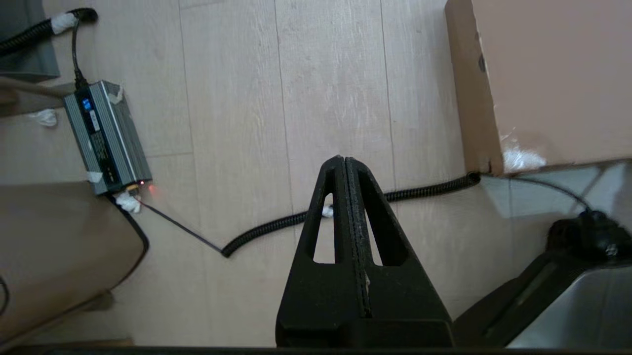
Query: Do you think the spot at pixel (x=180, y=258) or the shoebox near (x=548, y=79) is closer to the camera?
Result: The shoebox near (x=548, y=79), by the look of it.
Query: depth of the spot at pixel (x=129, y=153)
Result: The camera is 67 cm from the spot at pixel (x=129, y=153).
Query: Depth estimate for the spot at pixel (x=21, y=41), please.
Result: The depth is 69 cm.
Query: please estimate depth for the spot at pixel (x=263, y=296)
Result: The camera is 68 cm from the spot at pixel (x=263, y=296).
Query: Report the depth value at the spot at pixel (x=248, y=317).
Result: The depth is 69 cm.
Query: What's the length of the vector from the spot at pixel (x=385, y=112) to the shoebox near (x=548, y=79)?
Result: Straight line: 26 cm.
